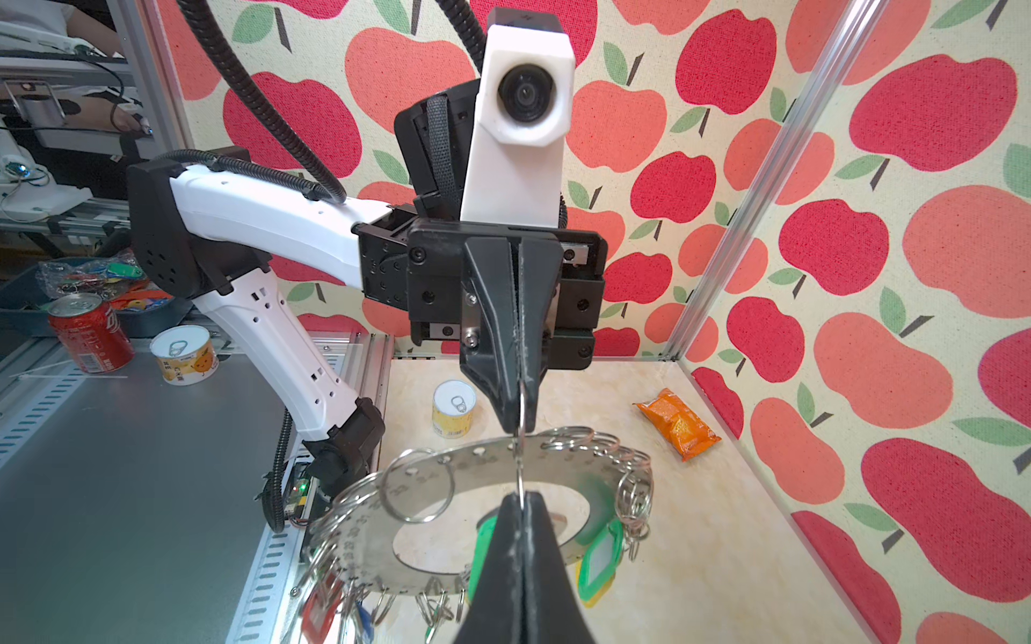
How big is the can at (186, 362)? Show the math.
Real span ≈ 9.5 cm
Opposite edges: (175, 327), (193, 382)
Apparent span = √((193 − 175)² + (382 − 327)²) = 58 px
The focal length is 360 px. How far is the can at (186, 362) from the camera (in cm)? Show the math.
Distance from the camera = focal length × real span / apparent span = 360 × 9.5 / 58 = 59.0 cm
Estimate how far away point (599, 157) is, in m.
0.66
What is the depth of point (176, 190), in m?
0.29
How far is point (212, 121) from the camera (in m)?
0.54
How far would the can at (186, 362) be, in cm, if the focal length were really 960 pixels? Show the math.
Distance from the camera = focal length × real span / apparent span = 960 × 9.5 / 58 = 157.2 cm
